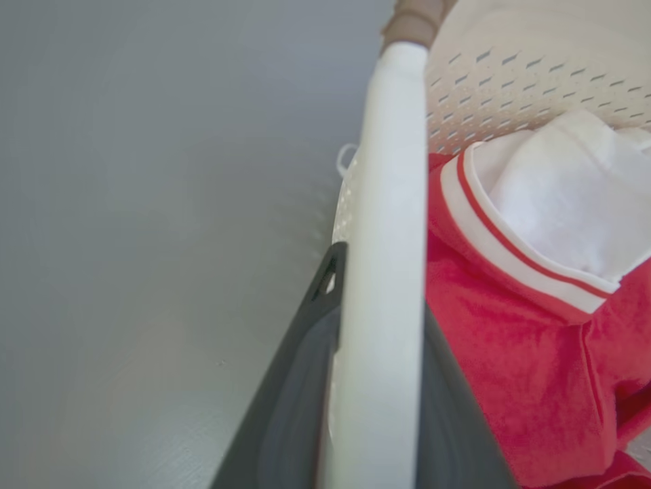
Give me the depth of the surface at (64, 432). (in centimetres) 18.5
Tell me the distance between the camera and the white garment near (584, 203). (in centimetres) 11.9
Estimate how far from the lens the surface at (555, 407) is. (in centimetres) 11.2
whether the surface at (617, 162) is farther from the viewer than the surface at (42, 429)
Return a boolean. false
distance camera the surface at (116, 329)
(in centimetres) 19.1
